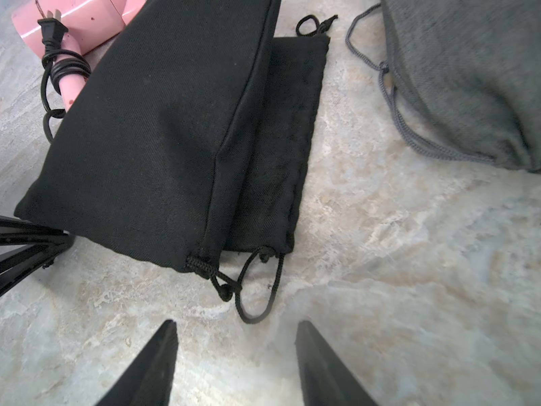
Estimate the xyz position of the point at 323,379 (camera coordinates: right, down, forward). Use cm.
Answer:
(1.5, 4.9, 7.0)

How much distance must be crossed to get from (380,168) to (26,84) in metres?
0.549

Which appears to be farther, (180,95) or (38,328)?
(38,328)

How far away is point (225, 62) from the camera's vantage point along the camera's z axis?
175 millimetres

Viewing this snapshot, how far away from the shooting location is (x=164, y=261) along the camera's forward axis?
156 millimetres

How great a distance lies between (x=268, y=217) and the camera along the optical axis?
0.204 metres

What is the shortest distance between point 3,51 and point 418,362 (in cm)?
76.4

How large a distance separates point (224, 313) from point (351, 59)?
269 millimetres

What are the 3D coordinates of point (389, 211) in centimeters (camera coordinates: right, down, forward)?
(9.6, 0.6, 20.2)

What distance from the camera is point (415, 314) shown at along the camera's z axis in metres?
0.177

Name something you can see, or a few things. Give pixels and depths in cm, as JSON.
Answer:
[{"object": "bulging grey drawstring pouch", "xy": [490, 87], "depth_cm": 16.3}, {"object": "flat black drawstring pouch", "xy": [157, 140], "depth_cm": 16.2}, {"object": "handle", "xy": [69, 83], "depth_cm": 23.5}]

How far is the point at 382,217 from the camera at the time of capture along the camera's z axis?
0.201 metres

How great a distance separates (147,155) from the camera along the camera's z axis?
6.33 inches

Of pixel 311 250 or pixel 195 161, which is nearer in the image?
pixel 195 161

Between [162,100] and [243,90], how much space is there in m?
0.063

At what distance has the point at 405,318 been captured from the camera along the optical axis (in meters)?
0.176

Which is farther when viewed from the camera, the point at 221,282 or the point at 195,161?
the point at 221,282

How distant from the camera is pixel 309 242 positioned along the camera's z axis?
20.0 centimetres
